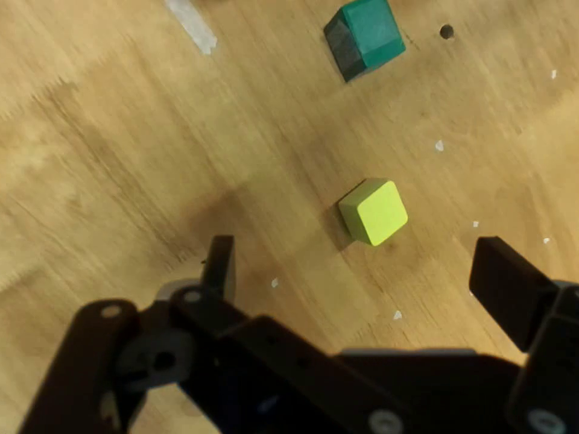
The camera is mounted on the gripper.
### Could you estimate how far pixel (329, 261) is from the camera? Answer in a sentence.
Pixel (329, 261) lies at roughly 30.7 cm from the camera.

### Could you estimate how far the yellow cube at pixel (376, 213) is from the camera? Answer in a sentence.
The yellow cube at pixel (376, 213) lies at roughly 27.0 cm from the camera.

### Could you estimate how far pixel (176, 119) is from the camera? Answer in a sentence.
Pixel (176, 119) lies at roughly 27.9 cm from the camera.

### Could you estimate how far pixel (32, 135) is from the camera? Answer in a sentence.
Pixel (32, 135) lies at roughly 26.5 cm from the camera.

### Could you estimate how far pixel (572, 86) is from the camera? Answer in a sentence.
Pixel (572, 86) lies at roughly 32.6 cm from the camera.

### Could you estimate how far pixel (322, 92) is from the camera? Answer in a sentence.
Pixel (322, 92) lies at roughly 29.5 cm from the camera.

